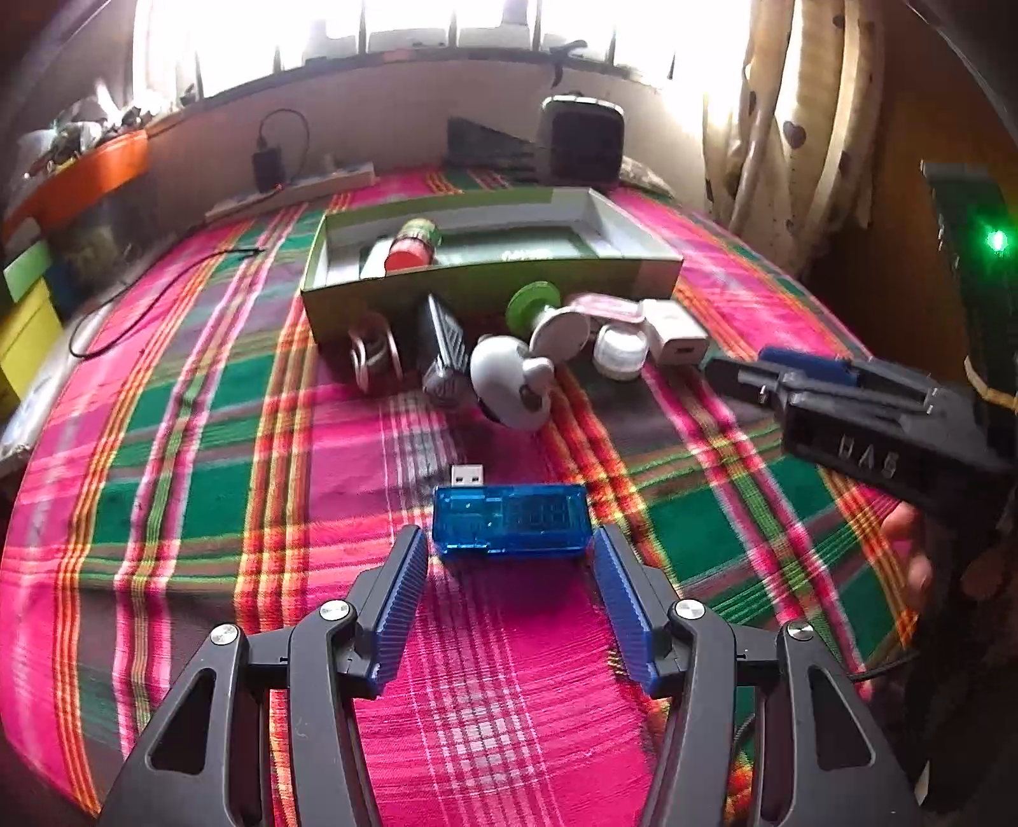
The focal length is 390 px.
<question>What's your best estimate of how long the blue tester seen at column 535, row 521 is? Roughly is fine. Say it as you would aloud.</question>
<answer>Five centimetres</answer>
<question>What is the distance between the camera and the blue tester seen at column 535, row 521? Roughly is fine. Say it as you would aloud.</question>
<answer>Thirteen centimetres</answer>
